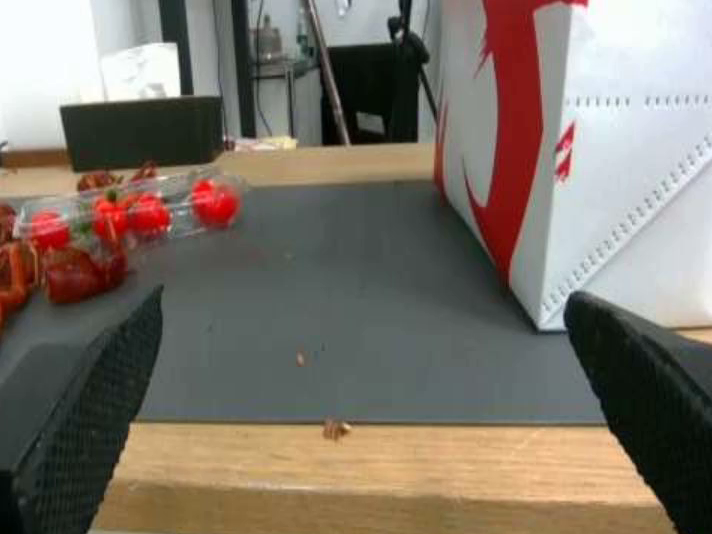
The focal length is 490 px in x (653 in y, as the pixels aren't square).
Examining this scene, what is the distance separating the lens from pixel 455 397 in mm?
239

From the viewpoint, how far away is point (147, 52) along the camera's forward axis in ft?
2.457

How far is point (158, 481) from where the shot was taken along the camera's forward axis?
20.2 centimetres

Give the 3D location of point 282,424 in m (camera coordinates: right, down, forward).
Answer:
(-0.035, 0.057, 0.229)

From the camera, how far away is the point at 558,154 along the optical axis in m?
0.254

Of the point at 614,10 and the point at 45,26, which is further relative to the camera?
the point at 45,26

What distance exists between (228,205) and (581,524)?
1.214 feet

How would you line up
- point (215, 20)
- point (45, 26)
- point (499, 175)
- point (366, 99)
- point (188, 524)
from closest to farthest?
point (188, 524), point (499, 175), point (45, 26), point (215, 20), point (366, 99)

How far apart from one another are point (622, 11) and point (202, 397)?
0.818ft

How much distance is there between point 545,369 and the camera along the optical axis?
25.5 cm

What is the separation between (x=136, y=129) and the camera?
2.402 ft

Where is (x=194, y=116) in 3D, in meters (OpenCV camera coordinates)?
(-0.250, -0.174, 0.735)

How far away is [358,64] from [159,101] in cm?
187.2

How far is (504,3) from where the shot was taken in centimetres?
29.5

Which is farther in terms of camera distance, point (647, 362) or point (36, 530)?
point (647, 362)

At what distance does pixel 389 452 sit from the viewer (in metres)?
0.210

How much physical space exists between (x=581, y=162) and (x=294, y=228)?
0.889ft

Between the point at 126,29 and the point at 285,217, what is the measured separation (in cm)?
59.7

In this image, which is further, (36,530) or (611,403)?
(611,403)

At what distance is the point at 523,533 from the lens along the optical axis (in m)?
0.188

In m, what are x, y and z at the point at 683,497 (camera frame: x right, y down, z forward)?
(0.057, 0.030, 0.087)

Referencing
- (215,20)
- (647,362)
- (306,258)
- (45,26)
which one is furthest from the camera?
(215,20)

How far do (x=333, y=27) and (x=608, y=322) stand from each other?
279.3 centimetres
